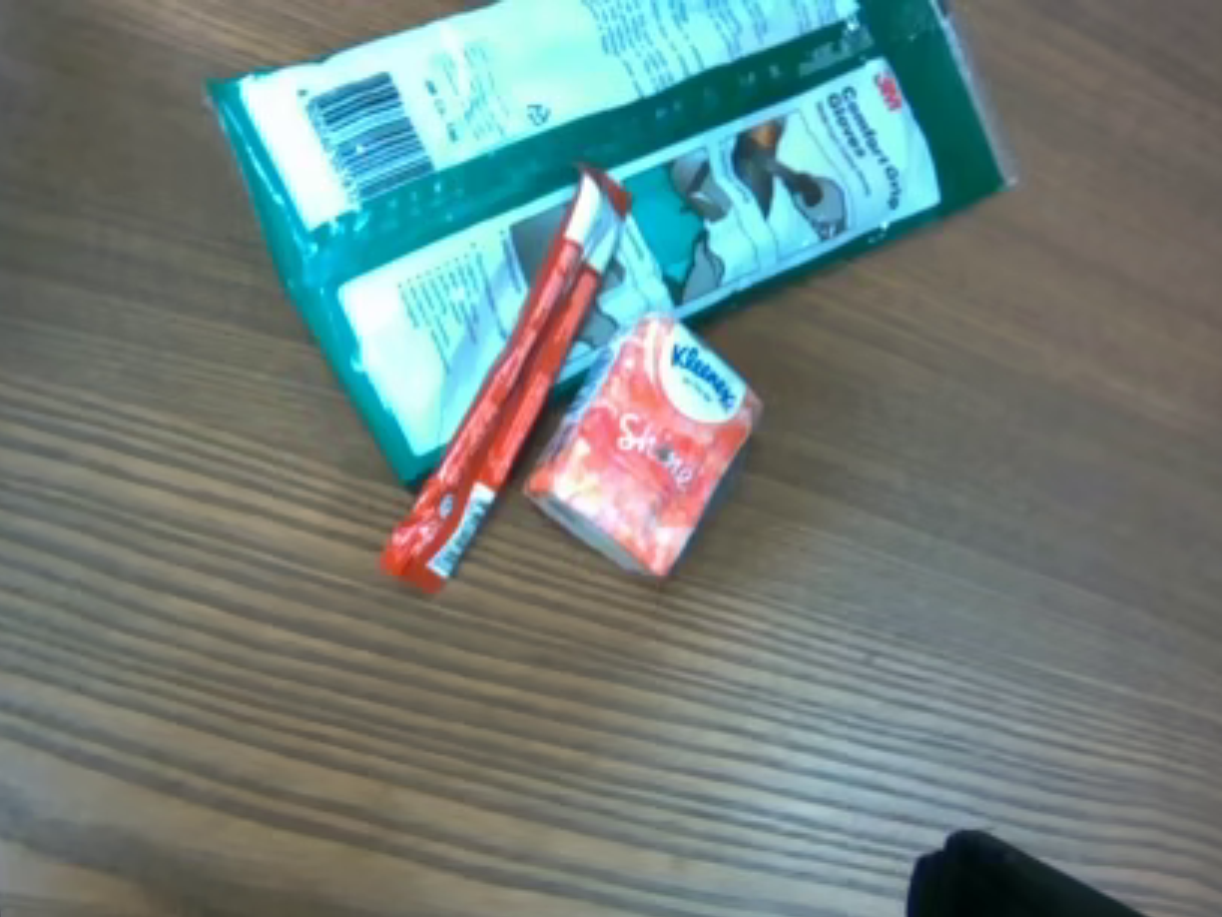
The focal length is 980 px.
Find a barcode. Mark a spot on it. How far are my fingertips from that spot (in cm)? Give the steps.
Where the fingertips would meet: at (456, 885), depth ≈ 9.5 cm
Barcode: at (375, 148), depth ≈ 31.2 cm
Ahead = object depth - fingertip depth = 31.2 - 9.5 = 21.7 cm
Right of the fingertips ≈ -2.8 cm
Down from the fingertips ≈ -16.0 cm
Total distance = sqrt(ahead^2 + right^2 + down^2) = sqrt(21.7^2 + (-2.8)^2 + (-16.0)^2) = 27.1 cm
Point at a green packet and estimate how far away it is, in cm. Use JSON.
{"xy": [786, 124], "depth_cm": 36.0}
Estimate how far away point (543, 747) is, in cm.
33.6
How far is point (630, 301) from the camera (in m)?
0.339
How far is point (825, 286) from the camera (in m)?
0.376
